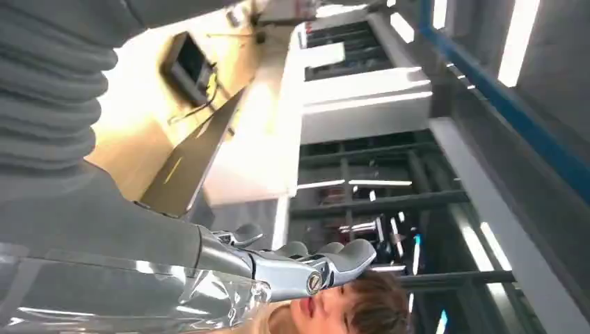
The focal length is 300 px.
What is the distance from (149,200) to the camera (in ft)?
1.70

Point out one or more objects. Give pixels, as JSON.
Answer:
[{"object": "white cabinet", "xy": [348, 83]}, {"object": "laptop", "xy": [188, 170]}]
